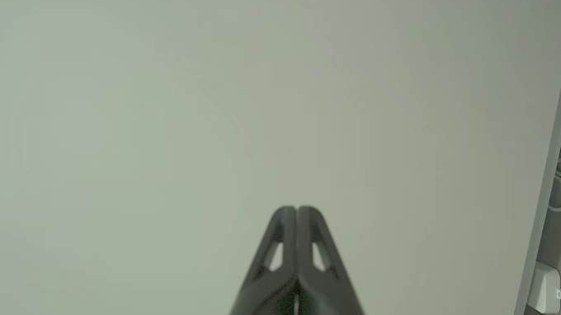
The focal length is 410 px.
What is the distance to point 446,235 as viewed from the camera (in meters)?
0.728

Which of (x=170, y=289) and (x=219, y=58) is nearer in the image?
(x=219, y=58)

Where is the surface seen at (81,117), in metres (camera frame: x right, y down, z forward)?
(-0.322, -0.064, 0.675)

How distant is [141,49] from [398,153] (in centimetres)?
44.0

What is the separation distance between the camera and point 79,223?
0.741 m

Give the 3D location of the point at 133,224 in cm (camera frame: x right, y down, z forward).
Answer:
(-26.8, 12.3, 74.0)

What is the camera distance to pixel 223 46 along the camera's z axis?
0.632m

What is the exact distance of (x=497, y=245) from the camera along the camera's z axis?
28.83 inches

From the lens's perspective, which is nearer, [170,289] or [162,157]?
[162,157]

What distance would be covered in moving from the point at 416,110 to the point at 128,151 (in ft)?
1.574

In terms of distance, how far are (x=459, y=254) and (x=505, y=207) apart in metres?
0.121

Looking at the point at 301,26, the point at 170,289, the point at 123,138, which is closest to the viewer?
the point at 301,26

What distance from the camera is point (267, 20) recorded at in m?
0.617

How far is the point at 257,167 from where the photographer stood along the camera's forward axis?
2.282 feet

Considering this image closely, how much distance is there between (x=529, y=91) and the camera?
63.7cm

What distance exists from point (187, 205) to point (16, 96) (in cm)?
31.7

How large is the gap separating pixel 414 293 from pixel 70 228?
0.668 meters

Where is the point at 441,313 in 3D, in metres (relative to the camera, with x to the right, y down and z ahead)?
(0.332, 0.322, 0.791)

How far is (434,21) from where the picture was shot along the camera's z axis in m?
0.609

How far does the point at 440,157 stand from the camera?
0.677 metres

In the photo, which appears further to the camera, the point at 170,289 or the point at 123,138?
the point at 170,289

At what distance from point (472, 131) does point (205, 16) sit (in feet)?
1.508

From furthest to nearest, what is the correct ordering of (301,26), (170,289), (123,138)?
(170,289) → (123,138) → (301,26)
